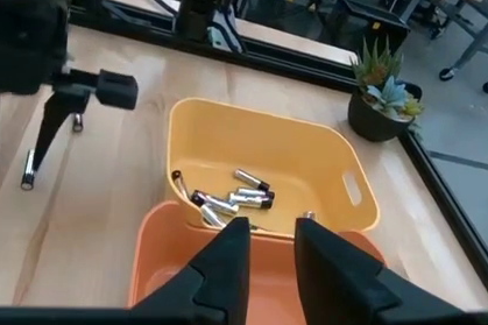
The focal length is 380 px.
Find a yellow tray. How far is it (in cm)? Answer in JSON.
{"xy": [226, 138], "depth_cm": 41.4}
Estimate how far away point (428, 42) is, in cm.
388.9
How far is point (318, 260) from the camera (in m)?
0.08
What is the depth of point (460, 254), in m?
0.47
